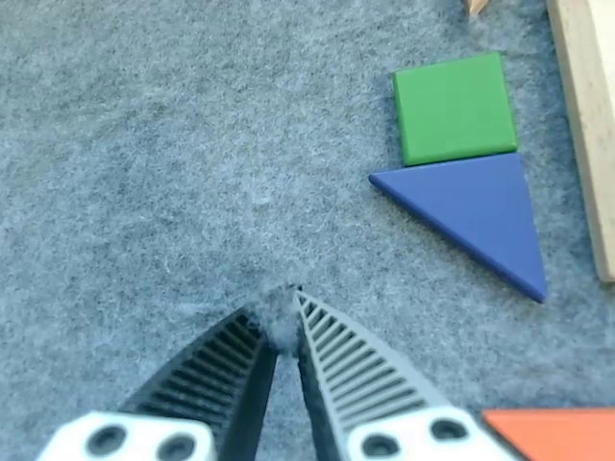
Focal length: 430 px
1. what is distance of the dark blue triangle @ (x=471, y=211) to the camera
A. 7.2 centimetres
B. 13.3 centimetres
B
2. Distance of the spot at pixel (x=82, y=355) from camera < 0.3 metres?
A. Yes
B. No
A
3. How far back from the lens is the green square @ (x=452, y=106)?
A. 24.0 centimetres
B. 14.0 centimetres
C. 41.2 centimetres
B
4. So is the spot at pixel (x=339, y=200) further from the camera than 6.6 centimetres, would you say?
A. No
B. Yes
B
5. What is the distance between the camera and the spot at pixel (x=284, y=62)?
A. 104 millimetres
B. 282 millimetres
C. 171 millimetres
C
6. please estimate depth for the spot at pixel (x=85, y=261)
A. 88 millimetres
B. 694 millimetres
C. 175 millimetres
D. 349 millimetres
C
